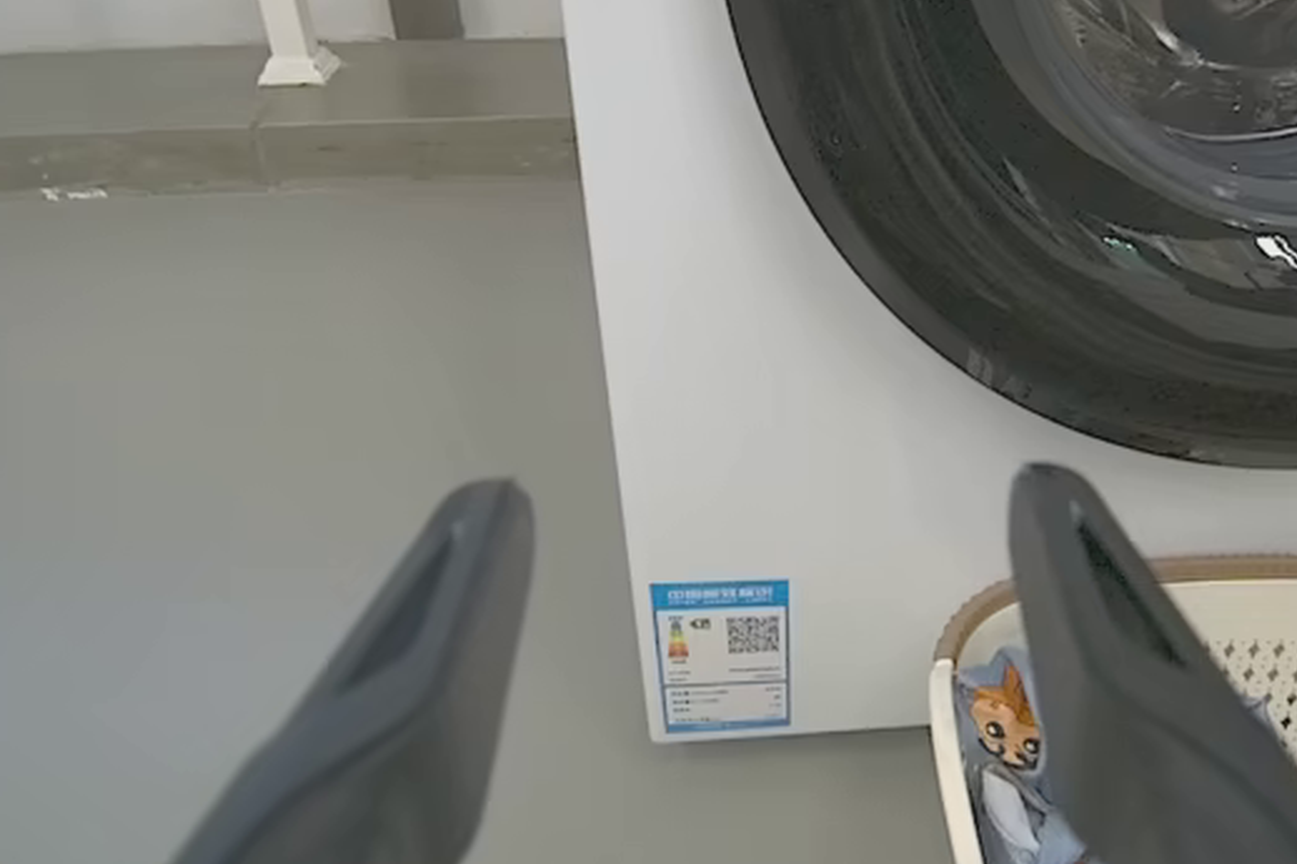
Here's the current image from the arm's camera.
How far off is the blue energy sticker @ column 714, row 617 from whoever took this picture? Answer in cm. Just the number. 57
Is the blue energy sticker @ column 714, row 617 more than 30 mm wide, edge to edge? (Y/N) Y.
